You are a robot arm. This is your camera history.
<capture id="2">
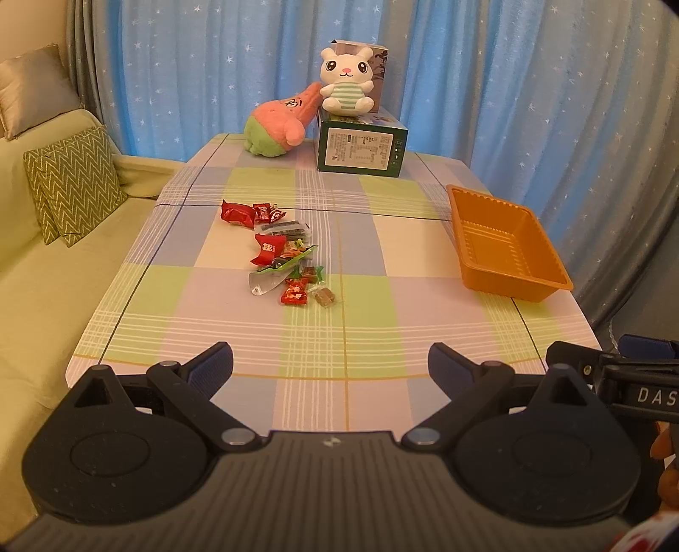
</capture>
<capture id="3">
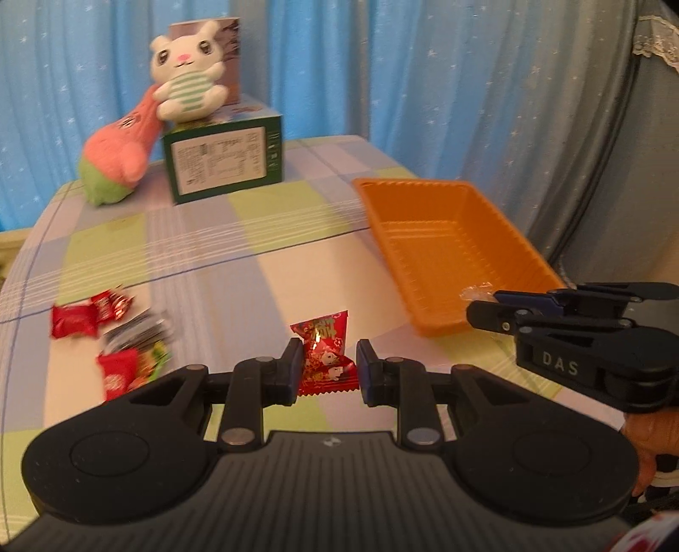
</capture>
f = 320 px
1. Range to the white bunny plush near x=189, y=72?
Roughly 40.0cm.
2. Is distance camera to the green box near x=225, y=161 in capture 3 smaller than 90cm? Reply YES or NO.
YES.
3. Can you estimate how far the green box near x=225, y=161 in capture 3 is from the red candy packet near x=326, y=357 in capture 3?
Roughly 44.7cm.
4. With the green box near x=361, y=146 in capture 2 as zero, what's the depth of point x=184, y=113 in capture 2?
Roughly 40.8cm.
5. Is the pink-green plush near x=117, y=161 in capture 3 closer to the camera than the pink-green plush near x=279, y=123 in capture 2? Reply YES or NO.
YES.
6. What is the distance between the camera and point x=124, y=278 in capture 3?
Roughly 35.6cm.
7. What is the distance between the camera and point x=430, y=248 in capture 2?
Roughly 55.4cm.
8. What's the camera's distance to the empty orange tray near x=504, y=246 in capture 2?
Roughly 59.2cm.
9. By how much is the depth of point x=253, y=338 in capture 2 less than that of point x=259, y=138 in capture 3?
12.1cm.
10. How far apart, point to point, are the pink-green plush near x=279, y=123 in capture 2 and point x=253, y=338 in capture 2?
Roughly 54.9cm.
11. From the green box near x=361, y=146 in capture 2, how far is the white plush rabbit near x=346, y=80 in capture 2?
Roughly 16.2cm.
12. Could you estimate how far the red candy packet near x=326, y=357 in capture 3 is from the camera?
Roughly 13.8cm.
